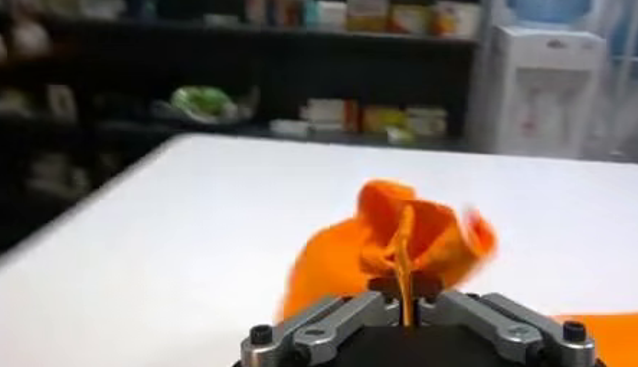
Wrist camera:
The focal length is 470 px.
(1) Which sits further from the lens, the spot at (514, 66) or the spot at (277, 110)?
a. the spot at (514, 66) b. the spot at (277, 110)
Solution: b. the spot at (277, 110)
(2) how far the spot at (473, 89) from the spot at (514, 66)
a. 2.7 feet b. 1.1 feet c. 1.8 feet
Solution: b. 1.1 feet
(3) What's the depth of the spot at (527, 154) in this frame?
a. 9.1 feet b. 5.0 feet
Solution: b. 5.0 feet
